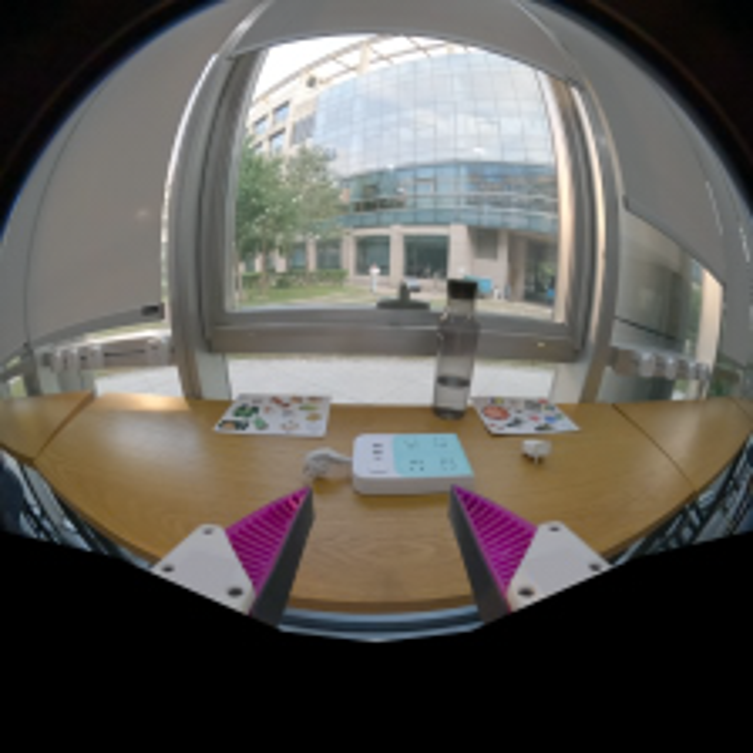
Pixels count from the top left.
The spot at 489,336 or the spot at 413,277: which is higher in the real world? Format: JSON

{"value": "spot at 413,277"}

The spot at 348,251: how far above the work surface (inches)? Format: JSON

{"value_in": 11.8}

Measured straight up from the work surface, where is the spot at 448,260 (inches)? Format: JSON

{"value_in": 11.4}

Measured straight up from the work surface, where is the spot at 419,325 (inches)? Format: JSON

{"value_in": 5.7}

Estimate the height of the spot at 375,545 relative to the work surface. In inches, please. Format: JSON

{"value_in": 0.0}

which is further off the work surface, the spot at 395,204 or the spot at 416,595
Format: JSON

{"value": "spot at 395,204"}

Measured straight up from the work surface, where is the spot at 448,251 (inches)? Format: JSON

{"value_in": 12.2}

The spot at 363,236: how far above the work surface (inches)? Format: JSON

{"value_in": 13.1}

